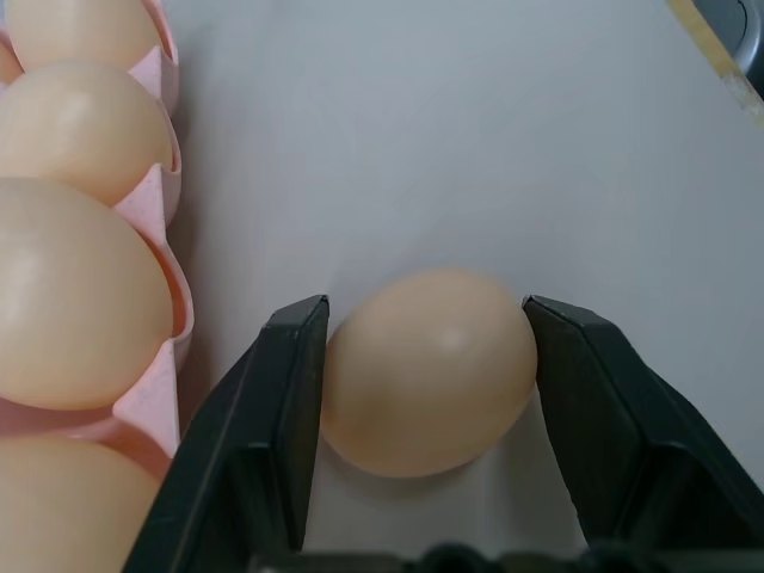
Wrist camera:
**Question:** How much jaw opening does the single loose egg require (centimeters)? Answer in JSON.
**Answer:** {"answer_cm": 4.0}

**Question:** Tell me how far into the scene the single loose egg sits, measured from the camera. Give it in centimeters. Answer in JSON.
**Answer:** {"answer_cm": 8.2}

